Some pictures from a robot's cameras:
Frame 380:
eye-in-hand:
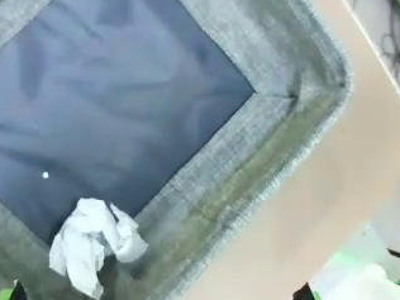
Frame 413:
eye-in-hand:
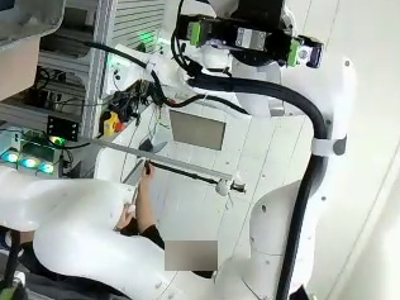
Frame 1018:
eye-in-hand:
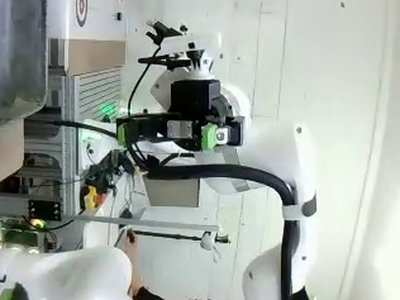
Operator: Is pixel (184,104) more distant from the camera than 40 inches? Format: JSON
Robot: {"estimate": false}
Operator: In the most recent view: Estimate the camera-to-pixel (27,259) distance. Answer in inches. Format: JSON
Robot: {"estimate_in": 31.0}
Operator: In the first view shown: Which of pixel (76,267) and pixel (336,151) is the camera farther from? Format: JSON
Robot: {"estimate": "pixel (336,151)"}
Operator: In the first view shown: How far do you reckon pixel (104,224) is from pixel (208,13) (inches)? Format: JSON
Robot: {"estimate_in": 7.1}
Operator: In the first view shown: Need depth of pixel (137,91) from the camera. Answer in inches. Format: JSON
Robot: {"estimate_in": 13.4}
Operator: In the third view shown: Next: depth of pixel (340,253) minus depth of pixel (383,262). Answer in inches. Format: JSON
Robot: {"estimate_in": 24.4}
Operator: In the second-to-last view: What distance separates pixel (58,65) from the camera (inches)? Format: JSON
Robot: {"estimate_in": 71.2}
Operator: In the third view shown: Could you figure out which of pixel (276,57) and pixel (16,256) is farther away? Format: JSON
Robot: {"estimate": "pixel (276,57)"}
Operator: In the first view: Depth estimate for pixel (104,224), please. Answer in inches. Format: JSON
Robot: {"estimate_in": 11.7}
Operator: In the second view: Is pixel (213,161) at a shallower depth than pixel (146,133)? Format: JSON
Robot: {"estimate": false}
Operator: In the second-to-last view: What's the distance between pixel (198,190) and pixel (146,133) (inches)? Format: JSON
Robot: {"estimate_in": 50.2}
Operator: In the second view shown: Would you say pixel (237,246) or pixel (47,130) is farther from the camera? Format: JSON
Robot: {"estimate": "pixel (237,246)"}
